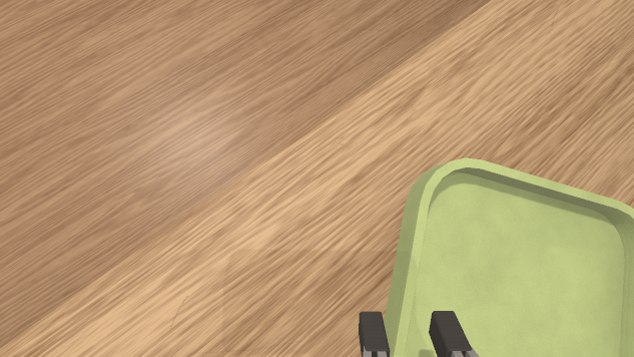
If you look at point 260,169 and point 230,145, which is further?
point 230,145

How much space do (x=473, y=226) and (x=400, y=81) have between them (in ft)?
0.344

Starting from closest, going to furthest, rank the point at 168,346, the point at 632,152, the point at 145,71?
the point at 168,346 < the point at 632,152 < the point at 145,71

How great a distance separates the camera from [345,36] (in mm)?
890

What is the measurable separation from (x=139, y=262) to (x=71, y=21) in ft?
2.841

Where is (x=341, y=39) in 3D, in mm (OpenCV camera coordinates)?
(66, -381, 886)

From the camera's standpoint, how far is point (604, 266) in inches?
8.71

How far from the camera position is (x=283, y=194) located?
189 mm

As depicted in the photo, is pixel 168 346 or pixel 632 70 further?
pixel 632 70

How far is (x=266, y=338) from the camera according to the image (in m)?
0.176

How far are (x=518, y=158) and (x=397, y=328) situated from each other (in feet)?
0.471

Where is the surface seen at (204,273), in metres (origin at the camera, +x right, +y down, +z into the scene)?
(-0.061, 0.051, 0.175)

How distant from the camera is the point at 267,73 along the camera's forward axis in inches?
32.80

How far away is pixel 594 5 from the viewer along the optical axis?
10.10 inches

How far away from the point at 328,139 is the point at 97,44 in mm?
824

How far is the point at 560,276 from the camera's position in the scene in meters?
0.214

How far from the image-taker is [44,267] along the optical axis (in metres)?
0.681
